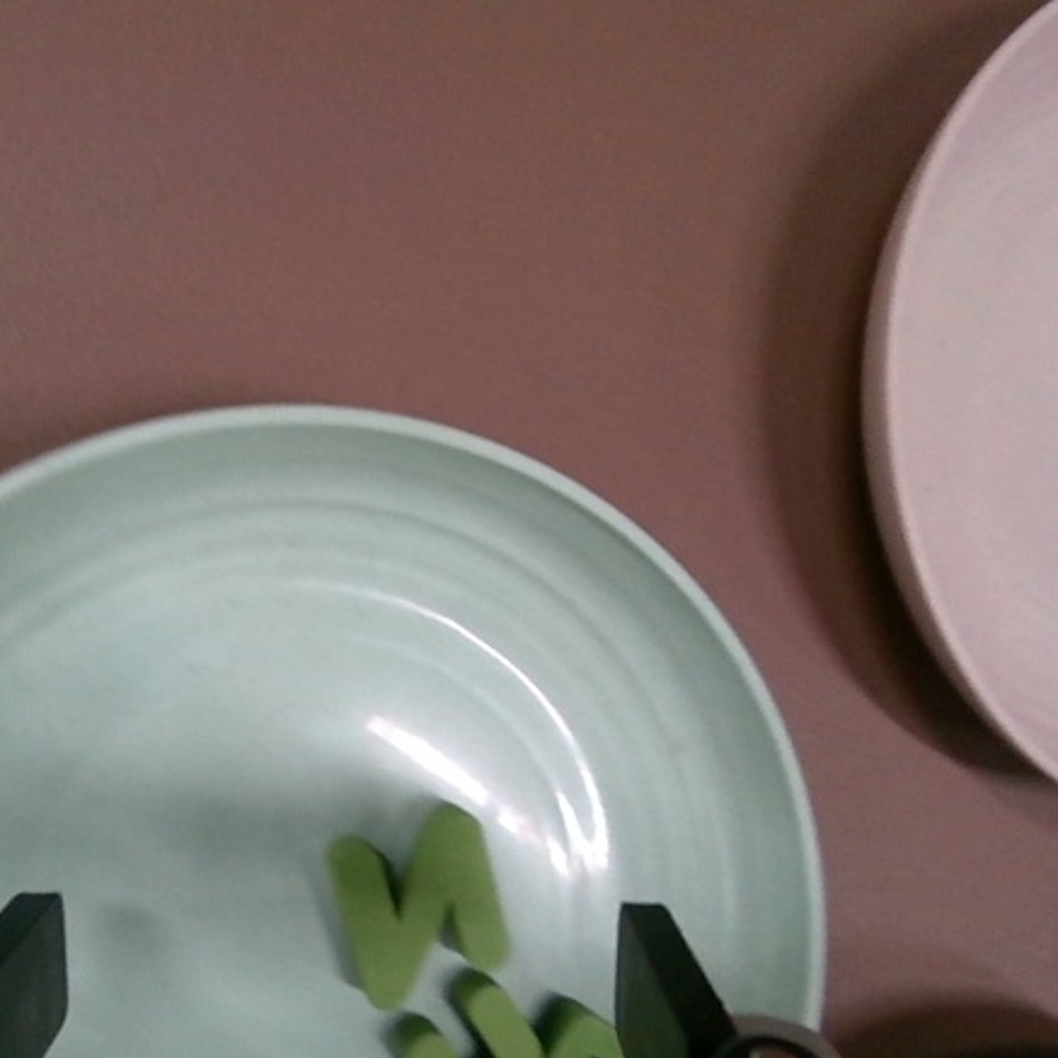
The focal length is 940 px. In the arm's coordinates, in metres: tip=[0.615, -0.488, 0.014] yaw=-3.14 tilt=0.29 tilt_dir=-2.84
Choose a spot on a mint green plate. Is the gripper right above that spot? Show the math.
Mint green plate: at (214, 642)
Where the gripper would land: (327, 919)
Gap right in the picture ≈ -0.020 m
Gap up in the picture ≈ 0.053 m
Picture right, in the arm's axes = (cos(yaw), sin(yaw)) = (cos(-3.14), sin(-3.14)) = (-1.000, -0.002)
Picture up, in the arm's axes = (-sin(yaw), cos(yaw)) = (0.002, -1.000)
Move = gap right * picture right + gap up * picture up = -0.020 * (-1.000, -0.002) + 0.053 * (0.002, -1.000) = (0.020, -0.053) m
Target = tip + move = (0.615, -0.488) + (0.020, -0.053) = (0.635, -0.541) m
Length of the move = sqrt(0.020^2 + (-0.053)^2) = 0.057 m
Lined up (within 0.02 m)? 0.057 >= 0.02, so no
